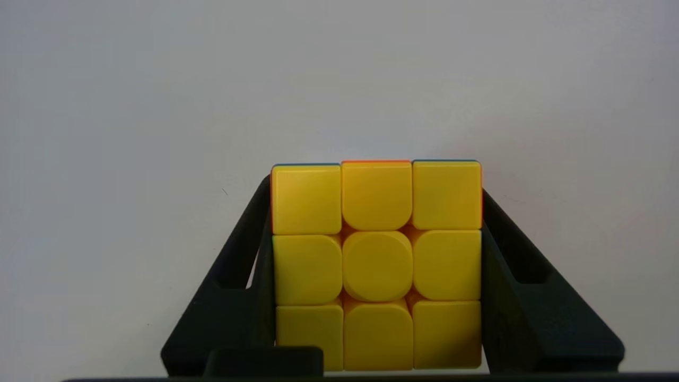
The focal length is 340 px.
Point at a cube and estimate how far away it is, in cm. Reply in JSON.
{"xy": [305, 183], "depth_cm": 9.6}
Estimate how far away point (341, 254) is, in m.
0.096
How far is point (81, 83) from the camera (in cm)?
17.6
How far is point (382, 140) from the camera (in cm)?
15.6
